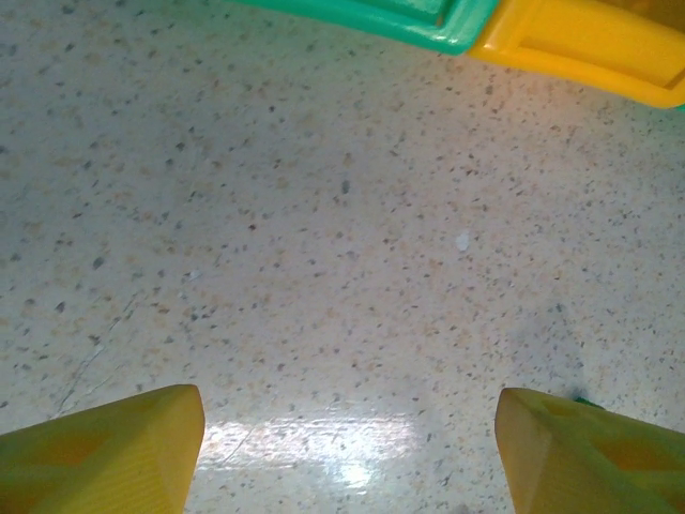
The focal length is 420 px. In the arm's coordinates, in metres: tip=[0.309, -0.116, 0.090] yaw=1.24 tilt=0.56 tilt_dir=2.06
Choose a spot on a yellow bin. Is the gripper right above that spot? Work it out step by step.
Yellow bin: pixel (622, 47)
Spot straight below the gripper: (271, 329)
Error right in the image: about 0.131 m
Error up in the image: about 0.113 m
Image right, in the arm's axes = (cos(yaw), sin(yaw)) = (cos(1.24), sin(1.24)) = (0.325, 0.946)
Image up, in the arm's axes = (-sin(yaw), cos(yaw)) = (-0.946, 0.325)
Move = error right * image right + error up * image up = 0.131 * (0.325, 0.946) + 0.113 * (-0.946, 0.325) = (-0.064, 0.161) m
Goal = tip + move = (0.309, -0.116) + (-0.064, 0.161) = (0.245, 0.045) m
Length of the move = sqrt((-0.064)^2 + 0.161^2) = 0.173 m
Lined up (within 0.02 m)? 0.173 >= 0.02, so no
